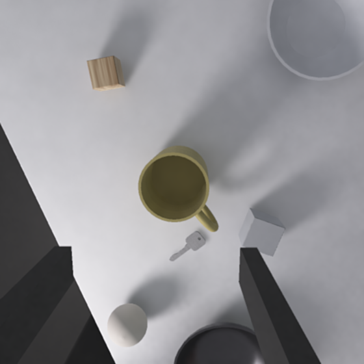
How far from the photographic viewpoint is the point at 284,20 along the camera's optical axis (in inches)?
13.96

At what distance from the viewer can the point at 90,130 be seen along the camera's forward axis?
400 mm

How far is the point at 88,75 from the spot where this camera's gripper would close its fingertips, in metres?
0.333

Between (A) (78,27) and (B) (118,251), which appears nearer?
(A) (78,27)

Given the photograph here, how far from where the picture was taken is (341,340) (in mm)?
438

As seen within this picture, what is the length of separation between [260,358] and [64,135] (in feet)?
1.294

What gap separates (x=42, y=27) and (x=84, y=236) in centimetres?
26.5

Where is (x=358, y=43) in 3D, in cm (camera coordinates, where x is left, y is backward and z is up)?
(-19.1, -34.5, 14.9)

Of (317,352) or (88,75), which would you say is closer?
(88,75)

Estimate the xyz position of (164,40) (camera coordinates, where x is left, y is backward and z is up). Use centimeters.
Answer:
(2.0, -37.3, 16.6)

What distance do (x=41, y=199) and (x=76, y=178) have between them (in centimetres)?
5.8

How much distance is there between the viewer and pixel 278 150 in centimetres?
39.1

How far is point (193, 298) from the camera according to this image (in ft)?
1.439

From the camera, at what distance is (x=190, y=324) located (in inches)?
17.60

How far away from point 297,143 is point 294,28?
12.9 cm

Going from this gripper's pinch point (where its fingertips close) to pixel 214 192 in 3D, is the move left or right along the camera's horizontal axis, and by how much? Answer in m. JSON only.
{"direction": "right", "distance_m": 0.051}

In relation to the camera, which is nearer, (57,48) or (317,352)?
(57,48)

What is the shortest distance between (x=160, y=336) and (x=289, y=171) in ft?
0.950

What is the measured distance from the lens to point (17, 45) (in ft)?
1.260

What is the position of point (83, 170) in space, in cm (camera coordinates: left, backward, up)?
(12.7, -41.1, 1.5)

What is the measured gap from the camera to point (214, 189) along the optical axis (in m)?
0.406

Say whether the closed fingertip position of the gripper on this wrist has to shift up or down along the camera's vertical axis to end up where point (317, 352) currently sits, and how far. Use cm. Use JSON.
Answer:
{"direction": "down", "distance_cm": 20.9}

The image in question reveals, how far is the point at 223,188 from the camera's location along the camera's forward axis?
40.5 cm

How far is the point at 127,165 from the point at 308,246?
256mm

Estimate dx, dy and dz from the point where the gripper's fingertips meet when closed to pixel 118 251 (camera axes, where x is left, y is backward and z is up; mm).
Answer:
(76, -320, -65)
